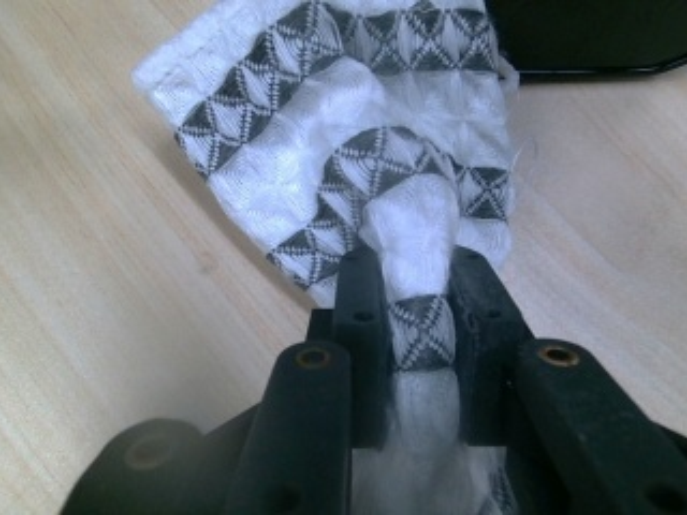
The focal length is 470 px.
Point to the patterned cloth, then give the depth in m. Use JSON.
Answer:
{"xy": [366, 140], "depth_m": 0.083}

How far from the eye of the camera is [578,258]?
0.122 m

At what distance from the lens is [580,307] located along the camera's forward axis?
11.9 centimetres

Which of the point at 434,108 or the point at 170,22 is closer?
the point at 434,108

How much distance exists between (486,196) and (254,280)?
65 mm

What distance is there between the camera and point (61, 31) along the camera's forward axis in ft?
0.495

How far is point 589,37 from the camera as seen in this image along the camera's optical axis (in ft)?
0.405

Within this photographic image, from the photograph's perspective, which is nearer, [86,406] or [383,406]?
[383,406]

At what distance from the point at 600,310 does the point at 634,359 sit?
1.5 centimetres

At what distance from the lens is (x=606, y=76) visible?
0.134 metres

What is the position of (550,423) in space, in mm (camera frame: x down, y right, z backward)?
(20, 25, -56)

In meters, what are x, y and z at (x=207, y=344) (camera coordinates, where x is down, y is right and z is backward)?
(0.023, -0.035, -0.124)

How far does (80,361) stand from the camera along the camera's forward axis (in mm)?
125

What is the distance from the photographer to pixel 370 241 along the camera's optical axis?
85mm

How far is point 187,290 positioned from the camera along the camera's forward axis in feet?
0.420

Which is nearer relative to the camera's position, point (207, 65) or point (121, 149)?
point (207, 65)

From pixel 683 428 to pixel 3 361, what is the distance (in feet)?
0.574

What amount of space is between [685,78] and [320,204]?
12.3 centimetres
